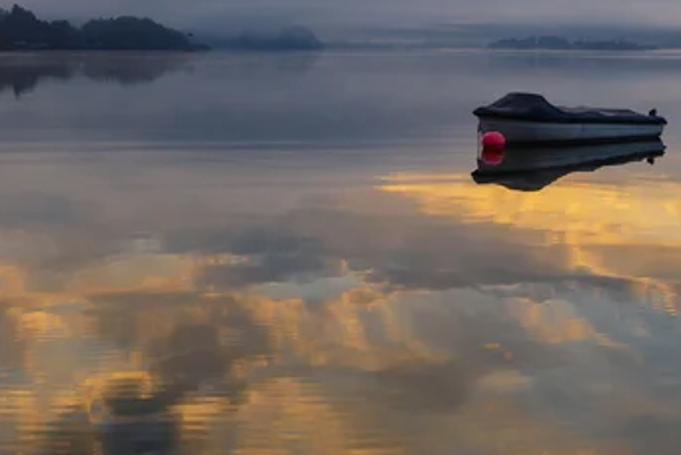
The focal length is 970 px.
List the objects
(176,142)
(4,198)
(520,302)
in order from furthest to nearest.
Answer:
(176,142) > (4,198) > (520,302)

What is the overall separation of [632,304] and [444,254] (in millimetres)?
5744

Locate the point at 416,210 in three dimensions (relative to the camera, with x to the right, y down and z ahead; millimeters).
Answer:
(2475, -571, 32325)

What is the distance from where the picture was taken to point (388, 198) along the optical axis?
34.7 m

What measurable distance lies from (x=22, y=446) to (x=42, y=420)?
0.87m

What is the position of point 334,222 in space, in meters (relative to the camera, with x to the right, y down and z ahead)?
(-0.20, -0.16, 29.63)

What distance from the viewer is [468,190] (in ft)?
123

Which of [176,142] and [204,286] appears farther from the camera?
[176,142]

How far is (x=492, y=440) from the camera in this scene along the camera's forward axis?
13747 mm

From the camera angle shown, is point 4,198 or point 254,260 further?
point 4,198

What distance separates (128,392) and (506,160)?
36.1m

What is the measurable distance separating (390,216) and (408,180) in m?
9.09

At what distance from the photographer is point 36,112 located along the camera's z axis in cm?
7007

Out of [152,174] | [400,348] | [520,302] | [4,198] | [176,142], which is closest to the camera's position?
[400,348]

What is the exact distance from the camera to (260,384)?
15.4 meters

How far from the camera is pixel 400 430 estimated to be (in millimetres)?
13928

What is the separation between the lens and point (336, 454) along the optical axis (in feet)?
42.9

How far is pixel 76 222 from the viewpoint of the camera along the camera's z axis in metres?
28.4

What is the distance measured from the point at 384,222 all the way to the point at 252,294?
9.67m

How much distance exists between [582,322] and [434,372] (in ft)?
15.0

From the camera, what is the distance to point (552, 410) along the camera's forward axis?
14.9 meters

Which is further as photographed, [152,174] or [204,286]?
[152,174]

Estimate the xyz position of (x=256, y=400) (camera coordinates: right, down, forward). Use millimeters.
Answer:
(-1275, 2605, 14738)
